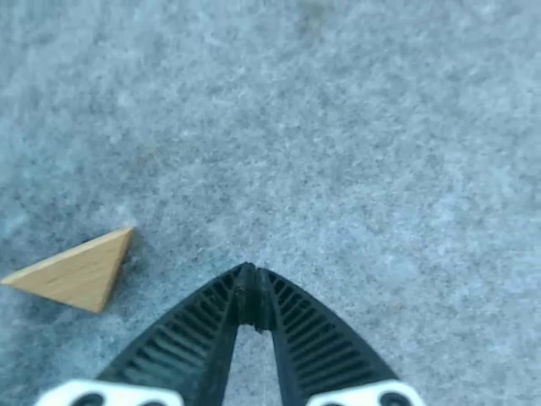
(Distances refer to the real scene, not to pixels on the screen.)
Prompt: Distance of the point at [365, 226] relative to the point at [291, 18]?
Response: About 0.075 metres.

Prompt: Is the point at [468, 157] more distant from the camera than 0.2 metres? Answer yes or no.
Response: No.

Prompt: Taking 0.1 metres as the threshold, is the point at [17, 117] beyond it from the camera? Answer yes or no.
Response: Yes.

